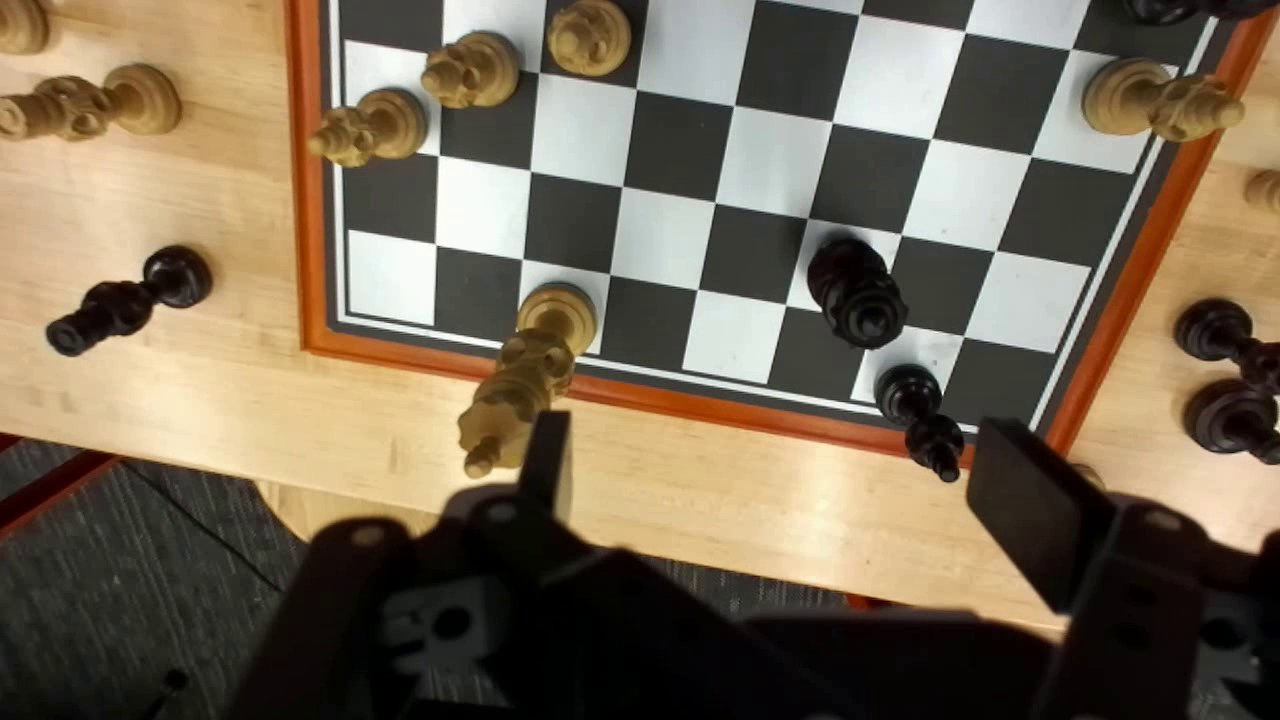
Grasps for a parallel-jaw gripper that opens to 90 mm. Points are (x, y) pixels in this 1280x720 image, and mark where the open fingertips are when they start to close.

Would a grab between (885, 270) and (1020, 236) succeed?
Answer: No

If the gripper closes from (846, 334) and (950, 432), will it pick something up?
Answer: No

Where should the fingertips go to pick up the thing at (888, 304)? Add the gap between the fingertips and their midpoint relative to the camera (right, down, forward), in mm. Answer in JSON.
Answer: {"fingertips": [[796, 317], [914, 261]], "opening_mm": 48, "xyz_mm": [82, -27, 283]}

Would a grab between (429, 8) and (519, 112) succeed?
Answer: Yes

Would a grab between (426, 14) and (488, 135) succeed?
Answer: Yes

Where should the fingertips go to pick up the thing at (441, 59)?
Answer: [[401, 92], [537, 54]]

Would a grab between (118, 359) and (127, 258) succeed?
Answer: Yes

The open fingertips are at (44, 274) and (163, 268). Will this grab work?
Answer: No

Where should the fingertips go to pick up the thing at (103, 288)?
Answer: [[79, 237], [151, 374]]

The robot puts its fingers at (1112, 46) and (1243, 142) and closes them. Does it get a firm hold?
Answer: Yes

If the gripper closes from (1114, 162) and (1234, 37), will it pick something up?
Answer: Yes

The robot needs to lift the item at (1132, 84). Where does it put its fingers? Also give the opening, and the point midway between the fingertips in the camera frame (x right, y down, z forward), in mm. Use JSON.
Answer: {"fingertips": [[1123, 172], [1226, 29]], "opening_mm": 49, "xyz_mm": [178, -86, 246]}

